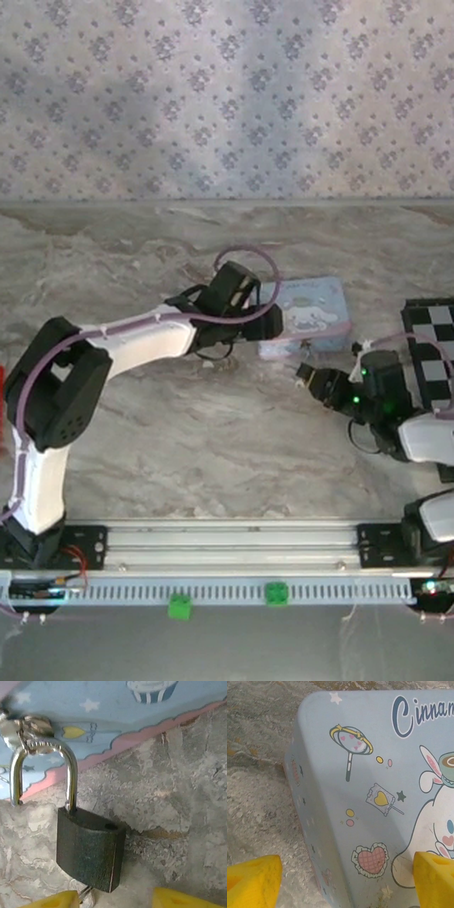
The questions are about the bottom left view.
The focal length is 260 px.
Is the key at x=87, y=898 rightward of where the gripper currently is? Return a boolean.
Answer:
False
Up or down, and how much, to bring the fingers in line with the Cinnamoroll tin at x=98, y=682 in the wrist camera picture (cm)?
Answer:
Up: 7.1 centimeters.
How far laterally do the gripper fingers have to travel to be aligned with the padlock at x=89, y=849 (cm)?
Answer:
Left: 1.0 centimeters.
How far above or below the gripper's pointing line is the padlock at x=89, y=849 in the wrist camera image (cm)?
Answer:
Up: 1.3 centimeters.
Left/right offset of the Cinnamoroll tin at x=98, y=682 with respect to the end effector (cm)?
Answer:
Left: 0.5 centimeters.
